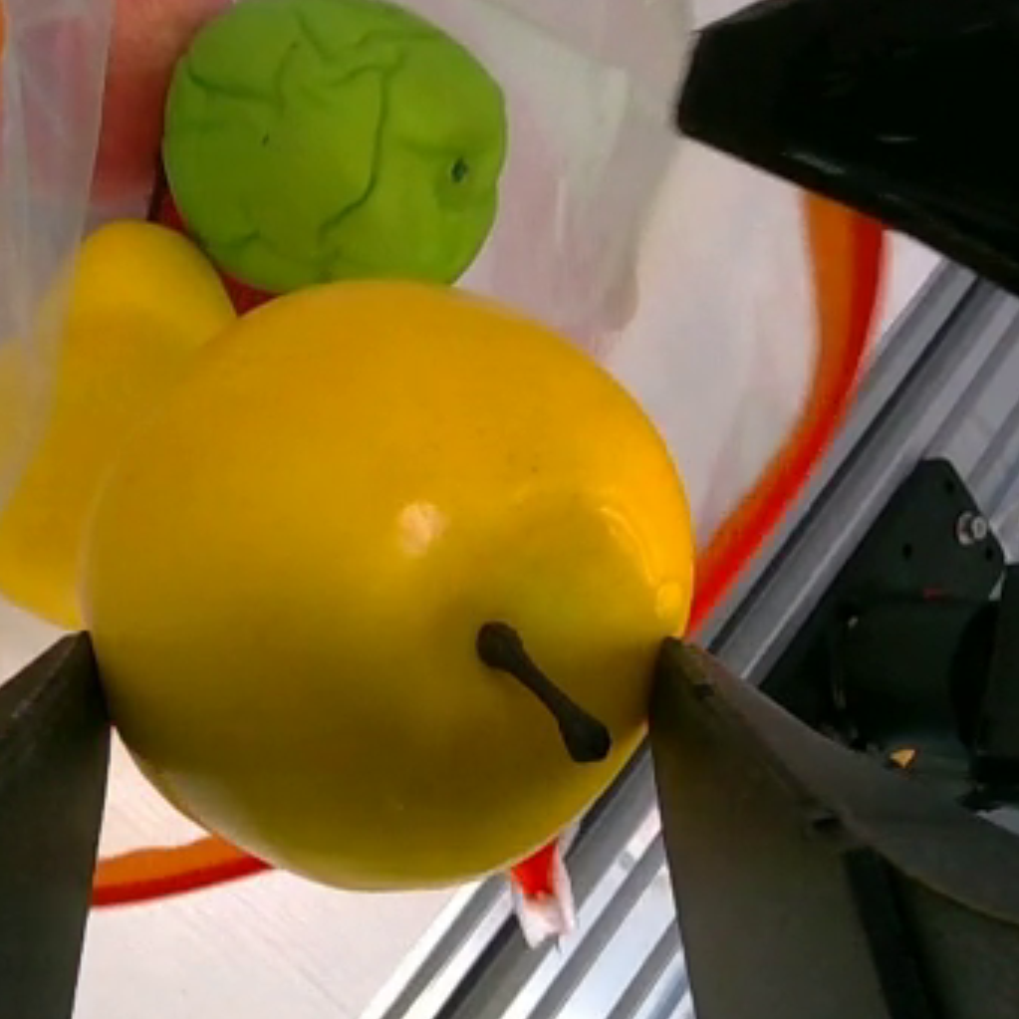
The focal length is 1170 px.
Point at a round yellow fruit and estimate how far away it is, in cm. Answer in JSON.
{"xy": [386, 473], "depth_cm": 12.2}
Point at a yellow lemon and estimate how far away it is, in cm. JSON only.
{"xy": [49, 413], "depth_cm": 22.8}
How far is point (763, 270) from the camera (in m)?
0.470
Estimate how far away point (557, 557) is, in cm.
12.6
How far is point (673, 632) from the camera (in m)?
0.141
